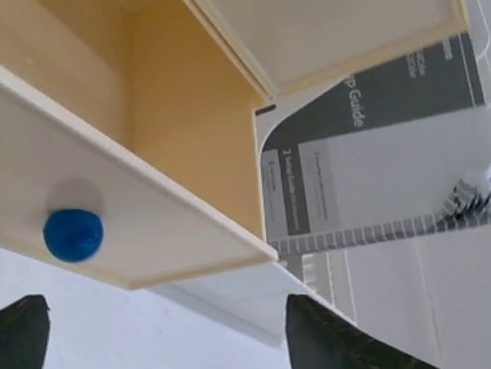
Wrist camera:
Question: Which way does the drawer at 7,73 need to move relative to the camera to reach the blue knob, farther or closer?
Answer: farther

Question: Is the claw currently positioned left of the blue knob?
Answer: No

Question: What's the horizontal direction, as seen in this image, that the drawer at 7,73 should be moved to line up with the gripper?
Answer: right

Question: is the blue knob down or up from the drawer at 7,73 in the frame
Answer: down

